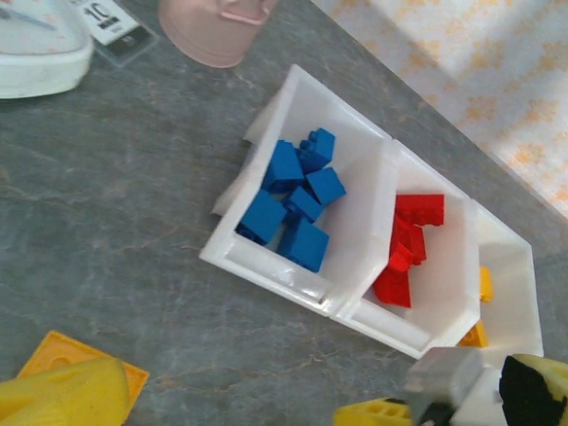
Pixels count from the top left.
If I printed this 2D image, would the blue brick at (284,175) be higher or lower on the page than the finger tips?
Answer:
higher
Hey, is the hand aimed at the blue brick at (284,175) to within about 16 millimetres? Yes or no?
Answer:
no
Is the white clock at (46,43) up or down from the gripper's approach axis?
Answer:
up
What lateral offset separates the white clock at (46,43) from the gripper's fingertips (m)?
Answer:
left: 0.182 metres
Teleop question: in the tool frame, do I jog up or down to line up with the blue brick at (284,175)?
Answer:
down
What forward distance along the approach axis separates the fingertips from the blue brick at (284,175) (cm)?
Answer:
25.9 centimetres
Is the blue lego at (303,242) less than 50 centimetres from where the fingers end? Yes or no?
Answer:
yes
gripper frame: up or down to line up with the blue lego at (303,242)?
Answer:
down
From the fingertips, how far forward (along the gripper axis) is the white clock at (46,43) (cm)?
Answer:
21.7 centimetres
